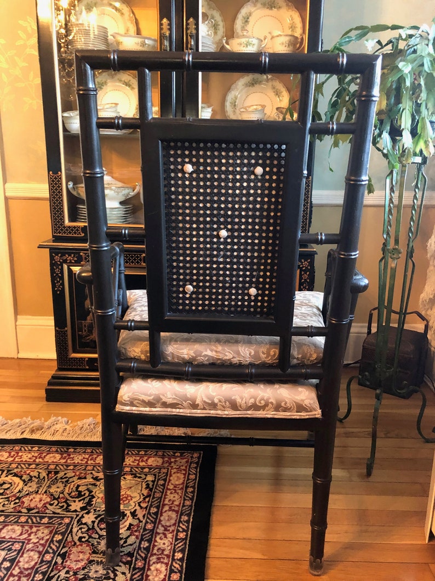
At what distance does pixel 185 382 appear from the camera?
3.45 ft

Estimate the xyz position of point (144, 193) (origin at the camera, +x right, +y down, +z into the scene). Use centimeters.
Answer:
(-15, -19, 90)

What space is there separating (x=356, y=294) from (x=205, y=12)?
1.39 m

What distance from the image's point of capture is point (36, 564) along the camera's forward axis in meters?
1.17

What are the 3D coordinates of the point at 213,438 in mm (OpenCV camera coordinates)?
(-12, 446, 1375)

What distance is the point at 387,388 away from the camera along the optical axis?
2.04 m

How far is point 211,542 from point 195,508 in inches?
4.8

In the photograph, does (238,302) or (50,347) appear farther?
(50,347)

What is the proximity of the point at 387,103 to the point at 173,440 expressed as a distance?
124 cm

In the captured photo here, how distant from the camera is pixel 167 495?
1401mm

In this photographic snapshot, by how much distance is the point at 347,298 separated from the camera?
98 centimetres

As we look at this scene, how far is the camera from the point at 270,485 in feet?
4.83

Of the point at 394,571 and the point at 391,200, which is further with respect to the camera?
the point at 391,200

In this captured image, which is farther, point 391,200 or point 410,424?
point 410,424

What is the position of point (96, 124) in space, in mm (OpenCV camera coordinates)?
(-237, -324, 890)

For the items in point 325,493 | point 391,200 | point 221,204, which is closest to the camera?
point 221,204

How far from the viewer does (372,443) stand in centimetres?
151

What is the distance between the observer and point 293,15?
1.75 meters

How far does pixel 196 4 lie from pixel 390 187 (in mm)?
971

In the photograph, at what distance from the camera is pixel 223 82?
1870 mm

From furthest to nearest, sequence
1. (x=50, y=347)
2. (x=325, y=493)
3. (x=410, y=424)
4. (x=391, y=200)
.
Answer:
(x=50, y=347) → (x=410, y=424) → (x=391, y=200) → (x=325, y=493)

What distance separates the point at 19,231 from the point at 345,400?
1.74 meters

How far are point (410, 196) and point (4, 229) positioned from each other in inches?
77.3
